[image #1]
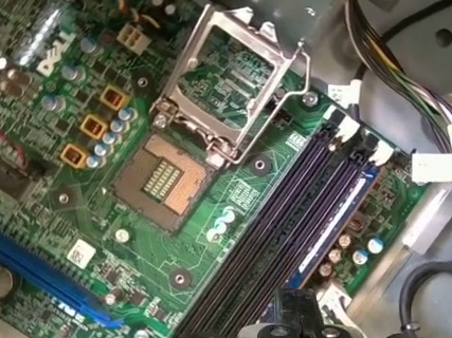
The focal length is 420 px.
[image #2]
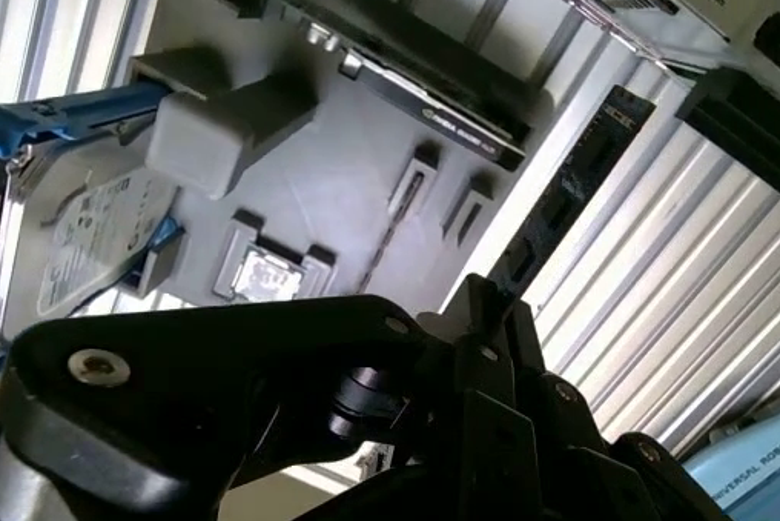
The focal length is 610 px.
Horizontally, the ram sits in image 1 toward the right.
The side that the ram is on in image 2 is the right.
